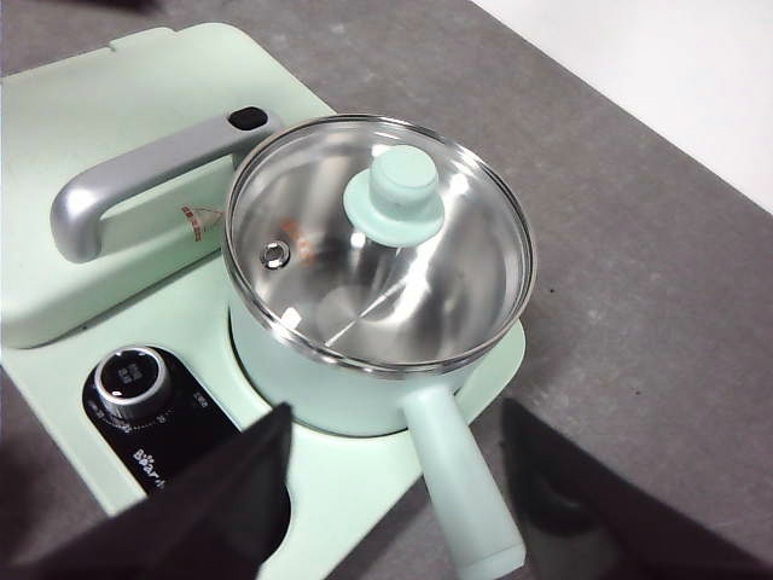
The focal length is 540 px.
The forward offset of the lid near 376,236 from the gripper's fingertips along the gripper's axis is 5.4 inches.
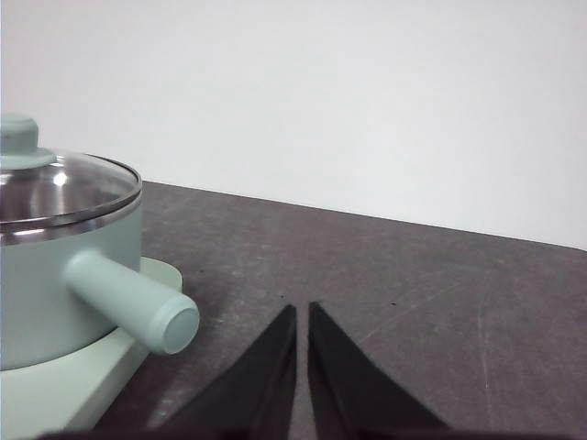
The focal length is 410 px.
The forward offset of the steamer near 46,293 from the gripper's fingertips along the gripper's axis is 4.0 inches.
